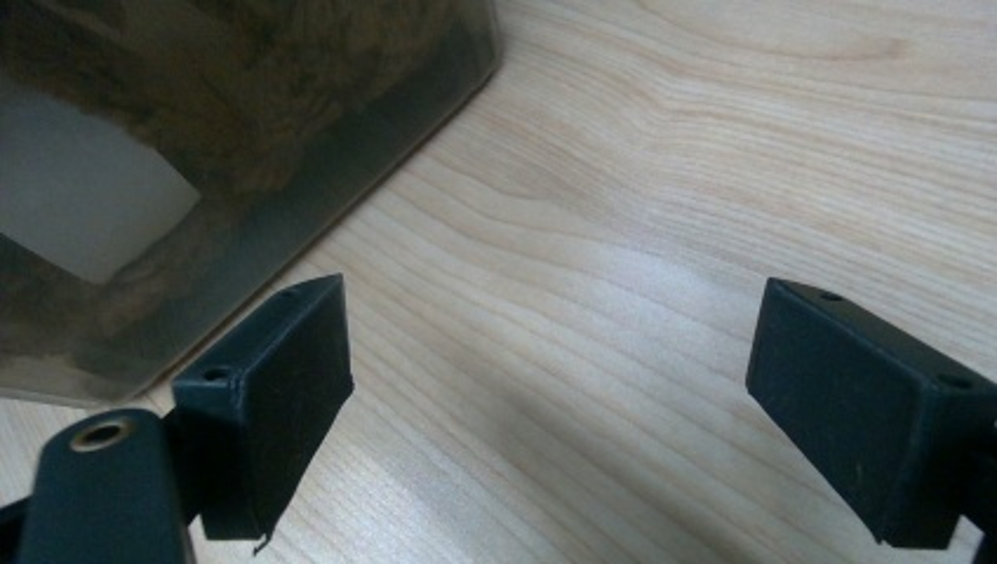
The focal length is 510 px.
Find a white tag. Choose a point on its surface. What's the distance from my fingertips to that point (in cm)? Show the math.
Where the fingertips would meet: at (538, 311), depth: about 11.2 cm
White tag: at (95, 193), depth: about 12.0 cm
Forward = object depth - fingertip depth = 12.0 - 11.2 = 0.8 cm
Right of the fingertips: about -10.4 cm
Down from the fingertips: about -2.7 cm
Total distance = sqrt(forward^2 + right^2 + down^2) = sqrt(0.8^2 + (-10.4)^2 + (-2.7)^2) = 10.8 cm
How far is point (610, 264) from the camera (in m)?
0.14
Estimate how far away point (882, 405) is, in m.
0.07
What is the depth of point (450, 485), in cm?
12.6
